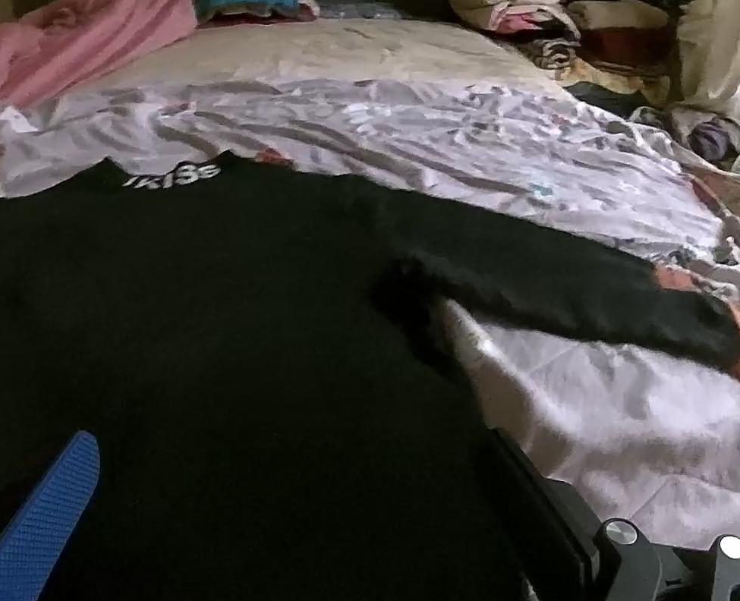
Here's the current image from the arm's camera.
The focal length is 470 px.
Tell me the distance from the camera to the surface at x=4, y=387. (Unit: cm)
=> 20.3
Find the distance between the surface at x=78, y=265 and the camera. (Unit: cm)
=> 29.0
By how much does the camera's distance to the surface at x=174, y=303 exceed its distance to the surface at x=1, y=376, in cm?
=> 6.8
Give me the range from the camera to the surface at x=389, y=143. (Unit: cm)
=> 51.8
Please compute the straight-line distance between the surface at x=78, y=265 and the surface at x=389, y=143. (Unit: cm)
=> 36.3
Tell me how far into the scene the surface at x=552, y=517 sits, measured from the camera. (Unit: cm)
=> 7.9
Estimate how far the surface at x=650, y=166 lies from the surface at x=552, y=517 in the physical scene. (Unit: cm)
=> 64.6
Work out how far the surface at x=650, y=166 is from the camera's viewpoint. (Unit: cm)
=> 55.7
